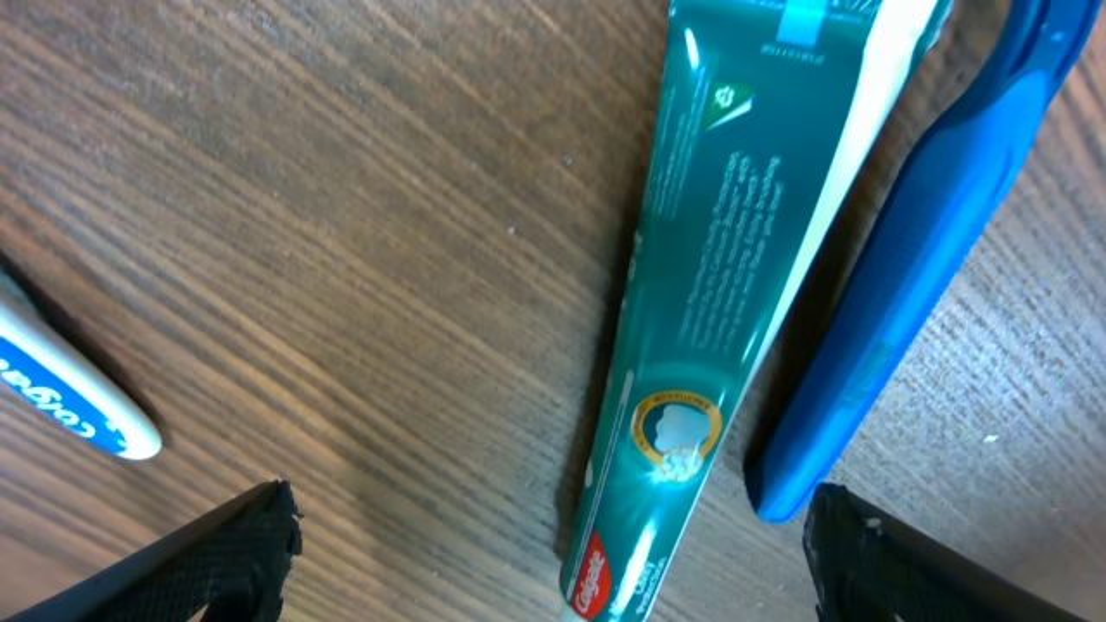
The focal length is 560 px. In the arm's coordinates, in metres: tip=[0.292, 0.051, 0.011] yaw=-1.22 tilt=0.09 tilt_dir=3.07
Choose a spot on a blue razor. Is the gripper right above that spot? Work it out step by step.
Blue razor: at (965, 161)
Spot straight below the gripper: (553, 412)
Error right in the picture ≈ 0.051 m
Error up in the picture ≈ 0.059 m
Picture right, in the arm's axes = (cos(yaw), sin(yaw)) = (cos(-1.22), sin(-1.22)) = (0.344, -0.939)
Picture up, in the arm's axes = (-sin(yaw), cos(yaw)) = (0.939, 0.344)
Move = error right × picture right + error up × picture up = 0.051 × (0.344, -0.939) + 0.059 × (0.939, 0.344) = (0.073, -0.028) m
Target = tip + move = (0.292, 0.051) + (0.073, -0.028) = (0.365, 0.023) m
Length of the move = √(0.073² + (-0.028)²) = 0.078 m
Lined up (within 0.02 m)? 0.078 ≥ 0.02, so no
